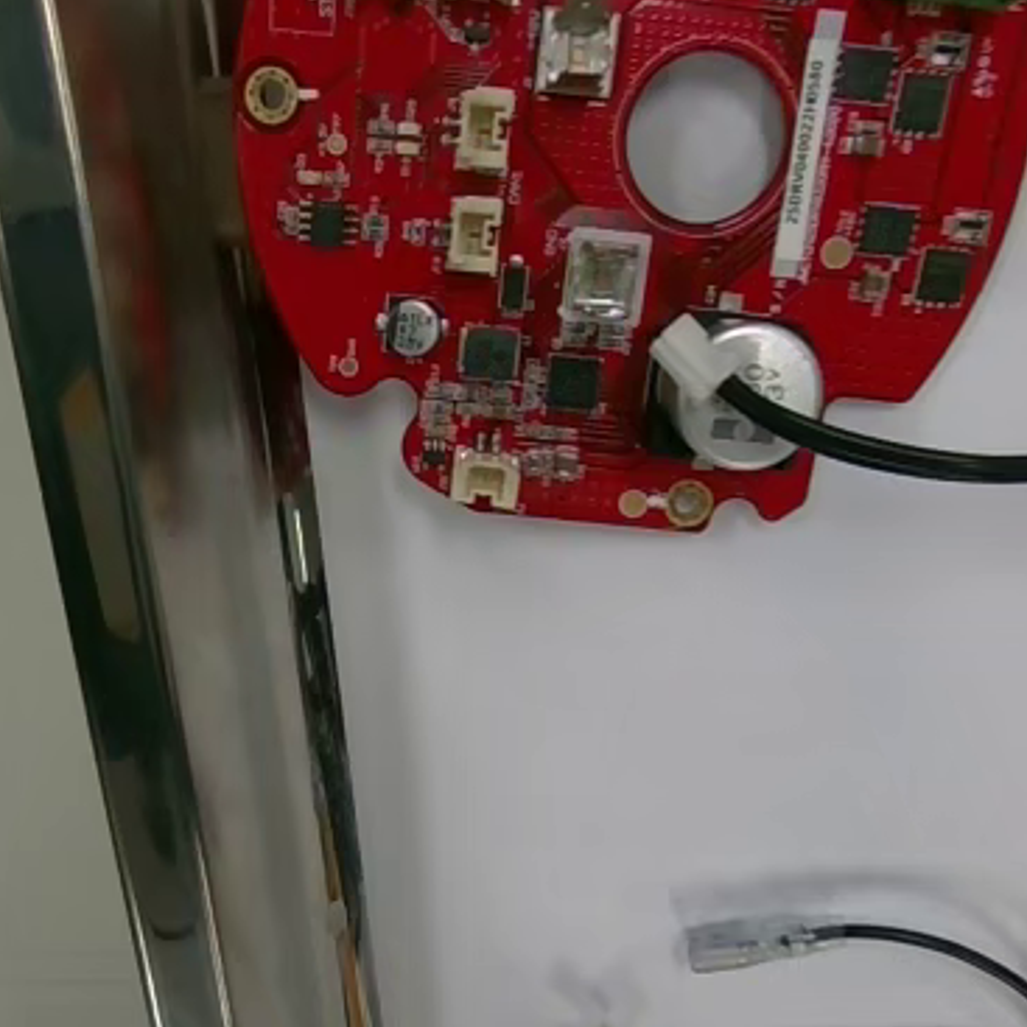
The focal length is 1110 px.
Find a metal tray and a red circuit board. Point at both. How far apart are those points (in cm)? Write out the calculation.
Metal tray: pixel (85, 477), depth ≈ 12.3 cm
Red circuit board: pixel (639, 138), depth ≈ 12.9 cm
Difference in the image plane ≈ 7.5 cm
Depth difference = 12.9 − 12.3 = 0.6 cm
Total distance = √(difference in the image plane² + depth difference²) = √(7.5² + 0.6²) = 7.5 cm
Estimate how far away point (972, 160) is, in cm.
12.4
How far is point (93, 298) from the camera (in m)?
0.12
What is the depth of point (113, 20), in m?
0.12
